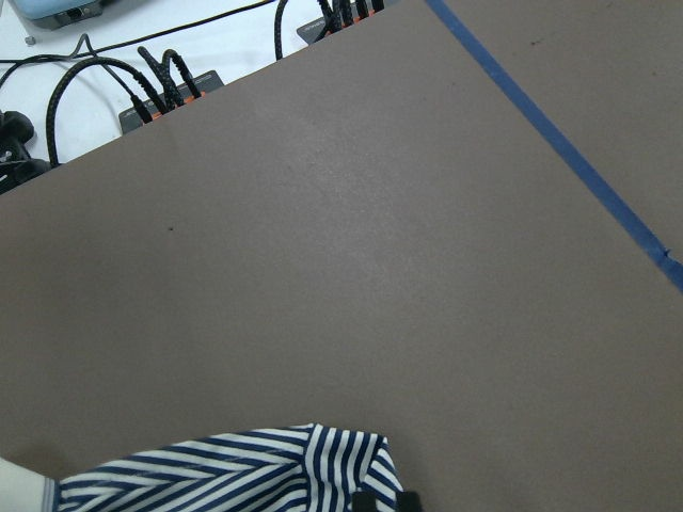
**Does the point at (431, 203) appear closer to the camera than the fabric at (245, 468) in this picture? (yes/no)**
No

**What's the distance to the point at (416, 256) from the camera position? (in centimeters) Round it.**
Around 26 cm

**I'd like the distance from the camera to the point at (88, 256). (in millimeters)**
Around 278 mm

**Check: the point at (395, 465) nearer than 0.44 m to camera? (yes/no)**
Yes

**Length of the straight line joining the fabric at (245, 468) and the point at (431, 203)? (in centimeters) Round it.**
Around 16 cm

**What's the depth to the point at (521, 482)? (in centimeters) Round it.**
Around 21 cm

